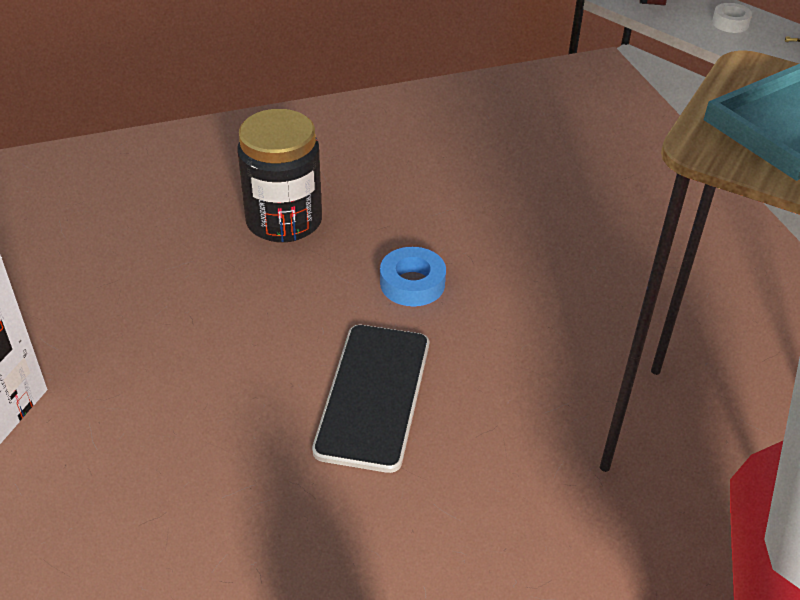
If I'm looking through this camera, how far away is the phone located at [372, 399]? -> 80.9 centimeters.
Work out how far the surface at [767, 494] is from the camera's viewpoint. -> 50.8 centimeters.
Which one is more distant from the lens: the jar located at [280, 175] or the surface at [145, 90]? -> The surface at [145, 90].
So which is further, the surface at [334, 459] or the surface at [118, 168]? -> The surface at [118, 168].
Which object lies further away from the lens, the surface at [743, 419] or the surface at [233, 81]? -> The surface at [233, 81].
42 centimeters: is the surface at [642, 361] farther than that from the camera? -> Yes.
what's the real distance the phone located at [372, 399] to the jar located at [280, 175] -> 22.8 centimeters.
